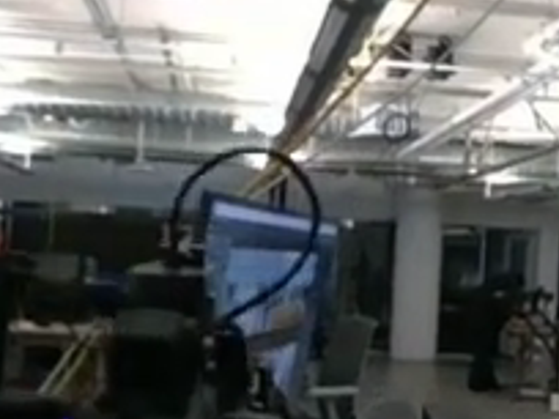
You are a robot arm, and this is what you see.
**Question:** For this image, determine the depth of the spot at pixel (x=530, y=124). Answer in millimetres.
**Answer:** 4984 millimetres

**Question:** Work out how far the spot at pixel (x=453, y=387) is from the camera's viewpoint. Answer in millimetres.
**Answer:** 4836 millimetres

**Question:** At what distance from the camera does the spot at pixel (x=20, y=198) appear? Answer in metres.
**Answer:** 5.139 metres

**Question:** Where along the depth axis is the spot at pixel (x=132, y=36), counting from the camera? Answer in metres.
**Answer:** 4.937 metres

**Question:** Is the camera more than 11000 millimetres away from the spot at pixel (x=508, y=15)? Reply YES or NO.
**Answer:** NO

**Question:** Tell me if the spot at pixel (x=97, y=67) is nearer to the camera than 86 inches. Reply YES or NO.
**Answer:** NO

